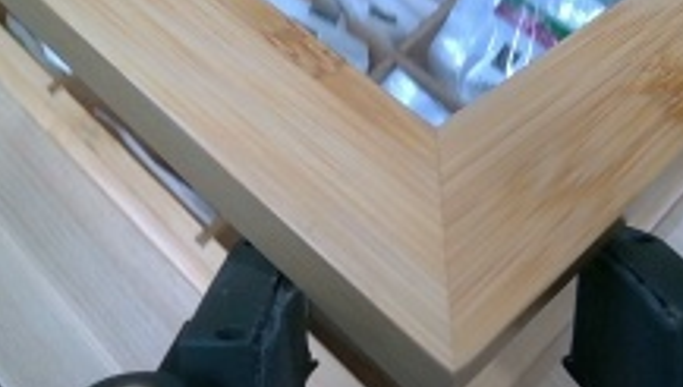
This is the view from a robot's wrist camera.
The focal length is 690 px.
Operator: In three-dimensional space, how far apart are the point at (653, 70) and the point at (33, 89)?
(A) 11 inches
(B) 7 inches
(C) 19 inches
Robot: B
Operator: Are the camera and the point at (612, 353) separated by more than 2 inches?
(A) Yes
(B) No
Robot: A
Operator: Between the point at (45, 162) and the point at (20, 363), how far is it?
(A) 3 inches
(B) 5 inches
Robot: A
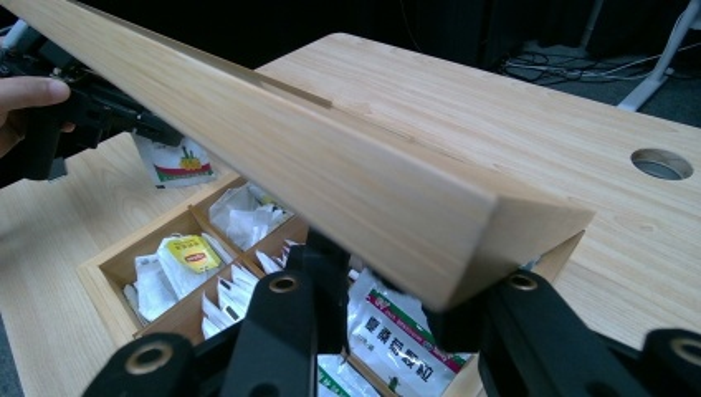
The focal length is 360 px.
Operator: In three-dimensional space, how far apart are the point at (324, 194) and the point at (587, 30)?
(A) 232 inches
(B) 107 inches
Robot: B
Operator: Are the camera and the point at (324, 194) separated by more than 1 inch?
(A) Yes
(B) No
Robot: A
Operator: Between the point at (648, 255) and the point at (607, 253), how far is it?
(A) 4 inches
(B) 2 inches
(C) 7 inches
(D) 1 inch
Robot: D
